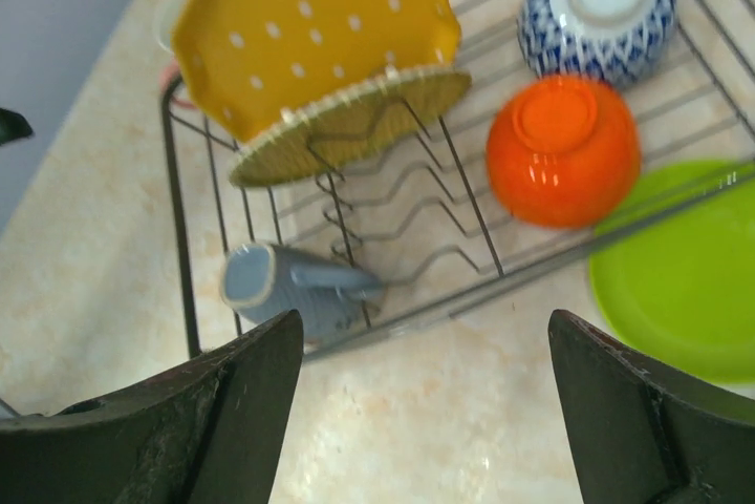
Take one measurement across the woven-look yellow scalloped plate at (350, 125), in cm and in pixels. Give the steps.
Real size ≈ 17.4 cm
Opposite edges: (232, 173), (470, 76)
Apparent size = √((470 - 232)² + (173 - 76)²) = 257 px
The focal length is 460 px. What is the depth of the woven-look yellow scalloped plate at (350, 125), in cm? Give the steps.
Depth = focal length · real size / apparent size = 460 · 17.4 / 257 = 31.1 cm
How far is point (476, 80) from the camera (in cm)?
40.2
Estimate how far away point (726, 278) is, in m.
0.299
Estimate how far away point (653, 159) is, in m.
0.337
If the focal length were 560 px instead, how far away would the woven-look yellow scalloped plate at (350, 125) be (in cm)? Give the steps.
Depth = focal length · real size / apparent size = 560 · 17.4 / 257 = 37.9 cm
